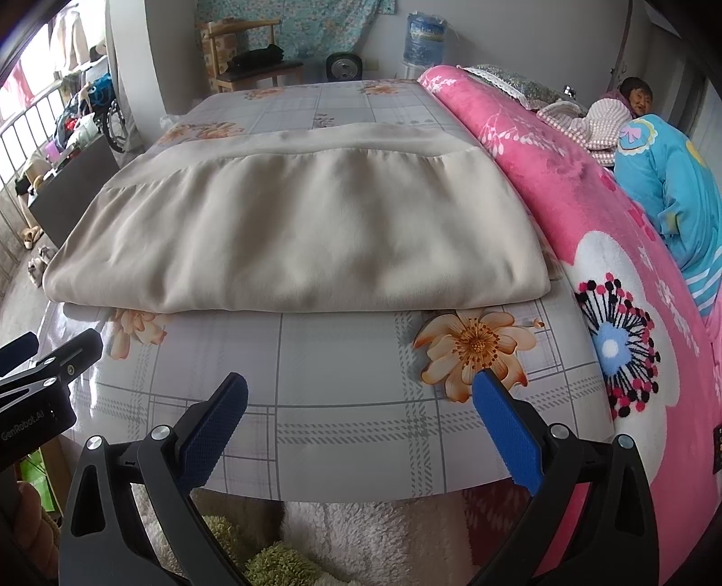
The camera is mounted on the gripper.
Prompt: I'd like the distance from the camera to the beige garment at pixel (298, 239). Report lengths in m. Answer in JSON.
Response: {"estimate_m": 0.198}

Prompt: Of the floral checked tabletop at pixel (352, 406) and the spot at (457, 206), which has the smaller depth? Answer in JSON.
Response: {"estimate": "floral checked tabletop at pixel (352, 406)"}

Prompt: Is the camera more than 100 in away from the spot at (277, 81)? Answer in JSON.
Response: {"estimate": false}

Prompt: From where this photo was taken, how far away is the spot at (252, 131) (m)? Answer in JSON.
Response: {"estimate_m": 0.368}

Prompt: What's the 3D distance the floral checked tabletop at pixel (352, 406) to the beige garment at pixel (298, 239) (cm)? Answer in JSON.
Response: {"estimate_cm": 12.2}

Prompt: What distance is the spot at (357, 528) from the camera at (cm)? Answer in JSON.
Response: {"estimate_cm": 13.5}

